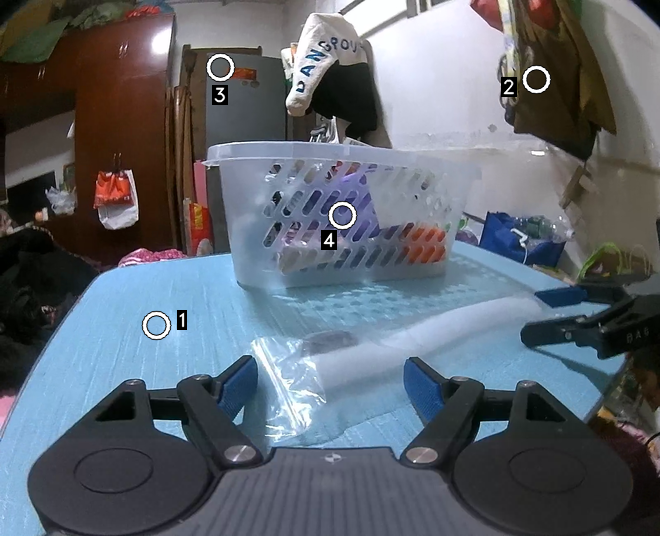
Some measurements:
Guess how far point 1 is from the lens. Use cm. 21.0 cm.
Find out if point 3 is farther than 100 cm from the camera Yes.
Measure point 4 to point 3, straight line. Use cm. 280.6 cm.
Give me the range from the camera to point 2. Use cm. 43.3 cm.
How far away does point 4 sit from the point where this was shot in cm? 27.2 cm.
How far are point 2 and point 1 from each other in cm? 78.8 cm.
